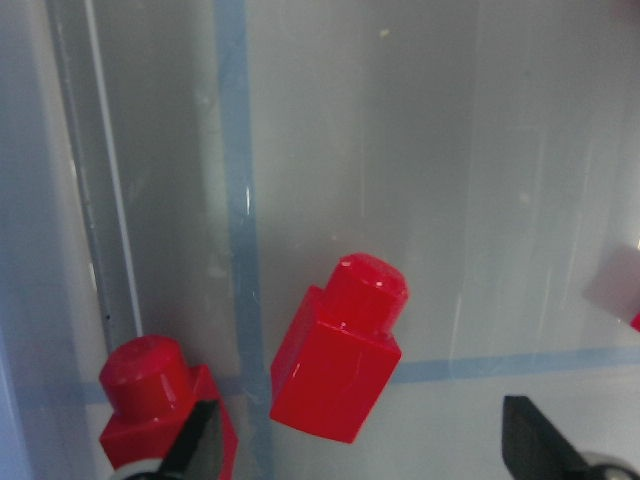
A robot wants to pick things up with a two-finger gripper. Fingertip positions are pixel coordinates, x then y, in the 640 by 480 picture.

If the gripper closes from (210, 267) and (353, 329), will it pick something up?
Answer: No

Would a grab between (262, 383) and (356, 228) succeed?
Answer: Yes

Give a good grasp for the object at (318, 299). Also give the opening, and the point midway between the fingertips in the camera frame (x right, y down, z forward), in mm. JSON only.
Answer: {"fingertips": [[257, 393], [377, 221]], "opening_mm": 81, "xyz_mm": [-3, 25, 170]}

